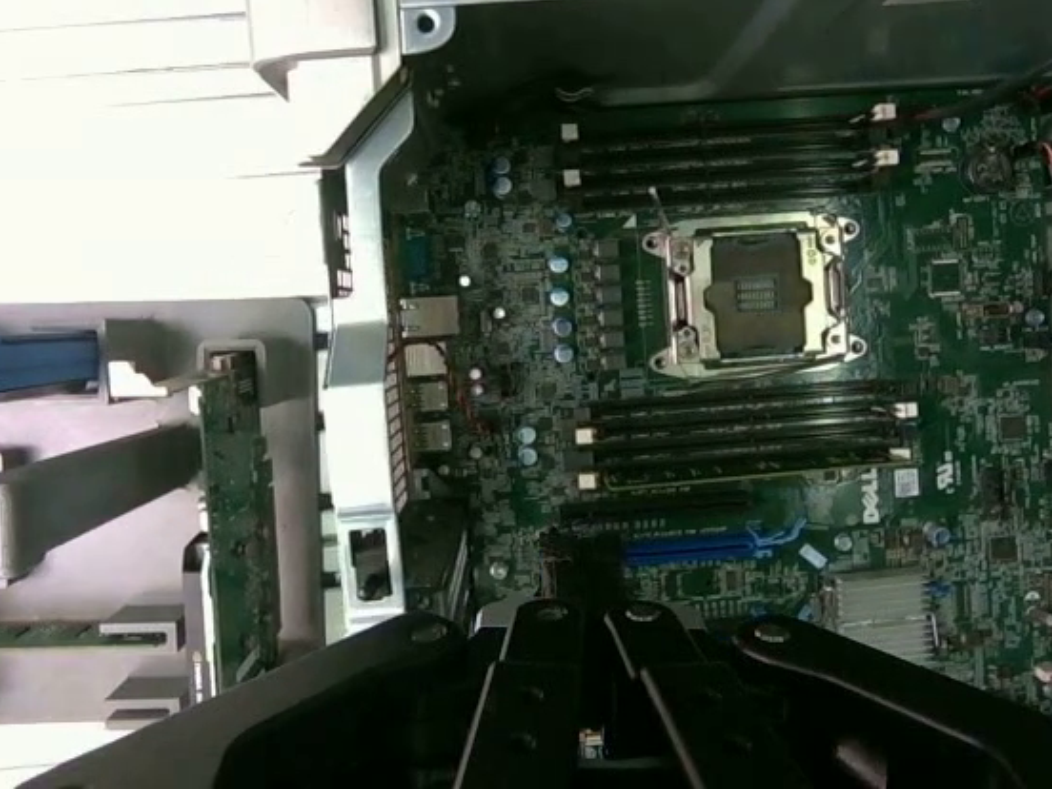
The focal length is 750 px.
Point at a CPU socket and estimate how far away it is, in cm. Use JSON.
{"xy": [757, 292], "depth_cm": 34.9}
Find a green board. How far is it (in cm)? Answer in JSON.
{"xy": [948, 275], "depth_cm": 35.3}
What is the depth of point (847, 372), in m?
0.353
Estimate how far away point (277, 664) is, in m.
0.351
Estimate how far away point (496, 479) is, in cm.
35.3
